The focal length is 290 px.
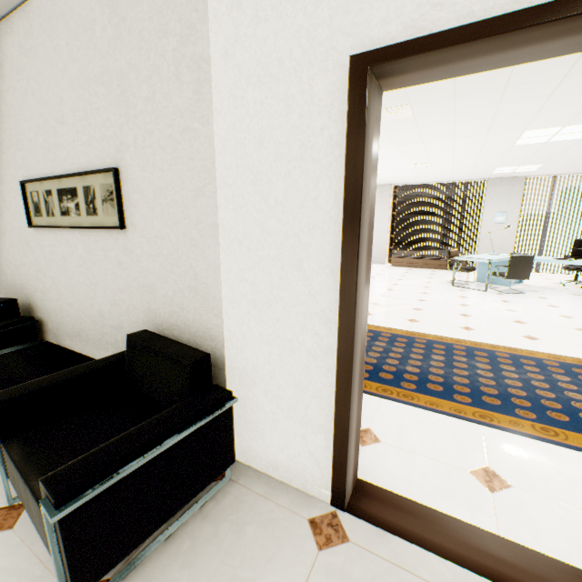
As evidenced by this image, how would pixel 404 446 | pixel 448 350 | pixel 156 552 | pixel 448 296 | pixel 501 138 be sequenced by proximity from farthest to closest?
pixel 448 296, pixel 501 138, pixel 448 350, pixel 404 446, pixel 156 552

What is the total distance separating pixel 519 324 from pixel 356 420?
14.4 feet

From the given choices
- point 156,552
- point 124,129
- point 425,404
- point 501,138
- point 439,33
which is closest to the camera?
point 439,33

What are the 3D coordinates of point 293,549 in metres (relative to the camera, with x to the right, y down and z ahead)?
(0.01, 1.22, 1.37)

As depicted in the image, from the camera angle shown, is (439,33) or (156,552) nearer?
(439,33)

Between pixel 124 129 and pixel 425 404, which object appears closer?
pixel 124 129

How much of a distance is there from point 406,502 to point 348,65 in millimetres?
2142

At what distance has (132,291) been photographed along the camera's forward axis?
6.89ft

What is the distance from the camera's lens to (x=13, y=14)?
2143 millimetres

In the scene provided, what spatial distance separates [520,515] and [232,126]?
251 cm

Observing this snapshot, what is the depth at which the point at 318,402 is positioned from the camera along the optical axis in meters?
1.52

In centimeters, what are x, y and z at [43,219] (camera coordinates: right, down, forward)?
(-212, -61, 249)

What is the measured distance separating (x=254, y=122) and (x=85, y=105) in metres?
1.39

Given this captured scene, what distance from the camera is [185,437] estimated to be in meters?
1.35

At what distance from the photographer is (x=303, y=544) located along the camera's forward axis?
1.39m

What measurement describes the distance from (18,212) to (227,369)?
8.58 feet

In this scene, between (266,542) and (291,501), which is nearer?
(266,542)

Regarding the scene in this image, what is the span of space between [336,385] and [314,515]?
734 mm

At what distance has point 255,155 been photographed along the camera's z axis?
1.42 metres

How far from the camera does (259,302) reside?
1.58 metres

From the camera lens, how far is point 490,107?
3.81 m

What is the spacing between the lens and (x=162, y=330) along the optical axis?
202 centimetres

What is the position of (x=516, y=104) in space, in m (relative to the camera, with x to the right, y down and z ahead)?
(2.86, -2.37, 3.70)
